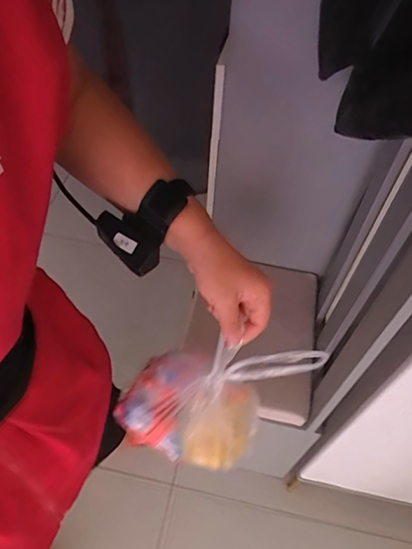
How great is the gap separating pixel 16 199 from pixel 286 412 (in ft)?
2.49

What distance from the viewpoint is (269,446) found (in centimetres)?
125.0

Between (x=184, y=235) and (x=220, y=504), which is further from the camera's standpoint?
(x=220, y=504)

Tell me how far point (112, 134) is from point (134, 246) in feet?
0.35

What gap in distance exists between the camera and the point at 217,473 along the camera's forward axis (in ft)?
4.02

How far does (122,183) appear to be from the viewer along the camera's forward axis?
41.4 centimetres

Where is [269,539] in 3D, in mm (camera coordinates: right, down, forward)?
(171, 720, 1153)

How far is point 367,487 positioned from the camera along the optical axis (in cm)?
102.3

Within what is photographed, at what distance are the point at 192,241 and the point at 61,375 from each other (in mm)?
178

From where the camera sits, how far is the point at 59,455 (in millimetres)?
412

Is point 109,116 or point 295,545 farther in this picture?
point 295,545

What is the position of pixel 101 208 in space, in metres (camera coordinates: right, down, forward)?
(-0.197, -0.125, 0.803)

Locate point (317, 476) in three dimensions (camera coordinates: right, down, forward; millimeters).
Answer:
(273, 495, 1040)

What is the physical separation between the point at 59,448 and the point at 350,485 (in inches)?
34.34

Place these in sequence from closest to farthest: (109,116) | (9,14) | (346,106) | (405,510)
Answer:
(9,14)
(109,116)
(346,106)
(405,510)

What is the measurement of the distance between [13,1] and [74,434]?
14.42 inches

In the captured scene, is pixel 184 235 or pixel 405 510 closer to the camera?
pixel 184 235

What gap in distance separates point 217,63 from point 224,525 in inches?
45.04

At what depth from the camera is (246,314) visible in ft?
1.41

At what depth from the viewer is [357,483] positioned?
1.03 m

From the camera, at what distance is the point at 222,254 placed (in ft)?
1.33

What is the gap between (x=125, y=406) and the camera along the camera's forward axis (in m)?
0.68

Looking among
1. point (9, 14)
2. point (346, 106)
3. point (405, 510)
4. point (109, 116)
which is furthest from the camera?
point (405, 510)
